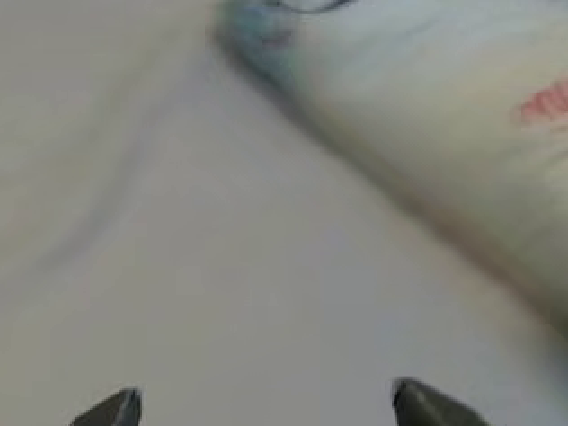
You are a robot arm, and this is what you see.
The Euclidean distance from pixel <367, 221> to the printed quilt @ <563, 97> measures 12 cm.
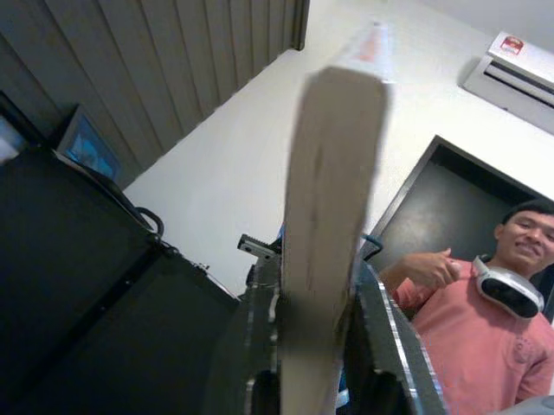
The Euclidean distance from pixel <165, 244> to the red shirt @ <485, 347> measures 81 cm.
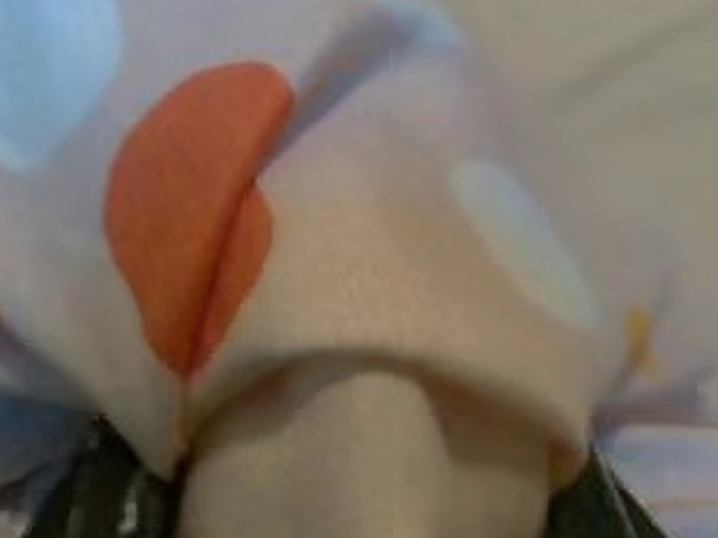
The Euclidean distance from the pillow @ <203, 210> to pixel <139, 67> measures 2 cm.
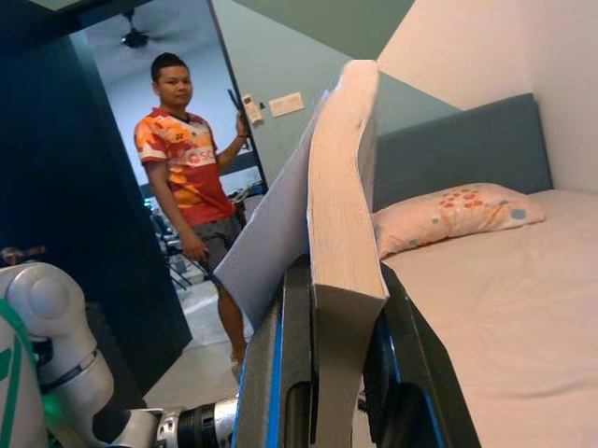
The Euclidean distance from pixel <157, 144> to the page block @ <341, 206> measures 172 cm.
